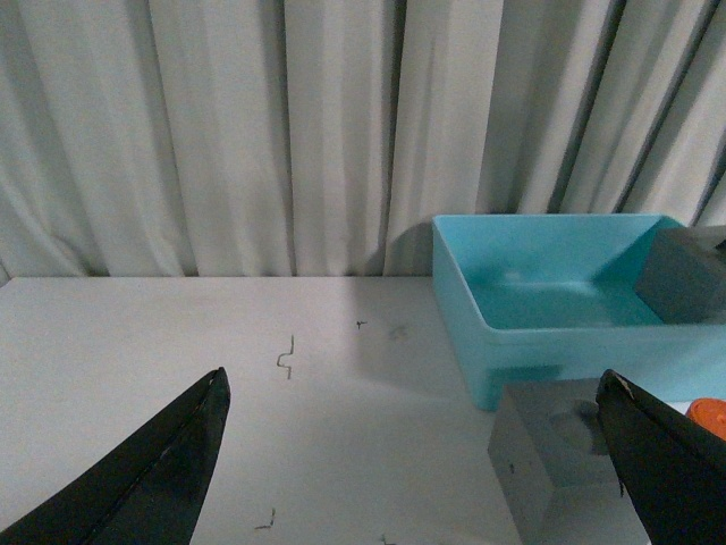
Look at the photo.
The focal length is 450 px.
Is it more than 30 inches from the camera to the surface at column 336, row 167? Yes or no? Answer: No
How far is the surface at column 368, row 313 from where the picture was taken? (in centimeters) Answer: 56.0 centimeters
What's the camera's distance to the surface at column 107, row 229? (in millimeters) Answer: 570 millimeters
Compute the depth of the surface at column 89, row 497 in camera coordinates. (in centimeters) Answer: 6.4 centimeters
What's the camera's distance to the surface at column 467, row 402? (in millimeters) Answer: 440 millimeters
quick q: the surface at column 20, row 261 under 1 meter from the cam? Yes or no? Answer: Yes
